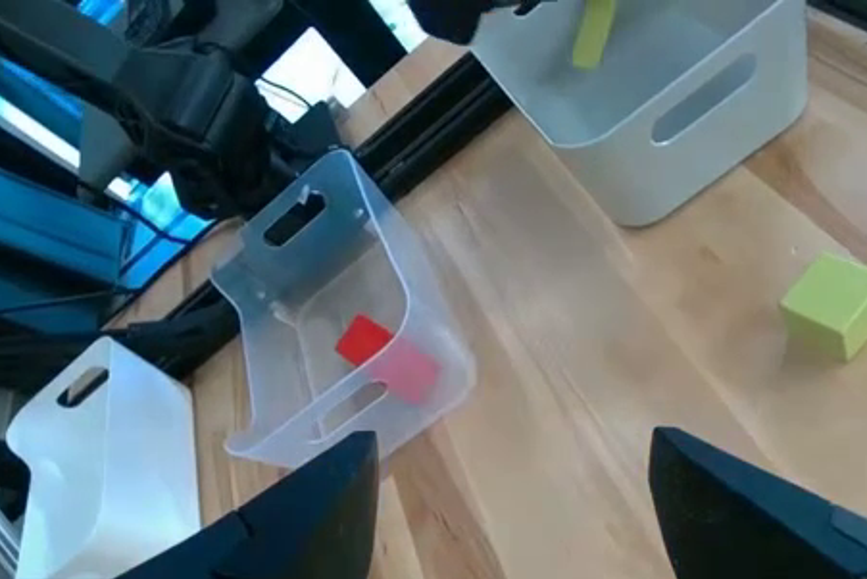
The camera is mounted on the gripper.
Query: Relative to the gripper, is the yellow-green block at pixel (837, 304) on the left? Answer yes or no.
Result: No.
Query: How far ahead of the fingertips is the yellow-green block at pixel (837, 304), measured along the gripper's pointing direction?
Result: 14.8 centimetres.
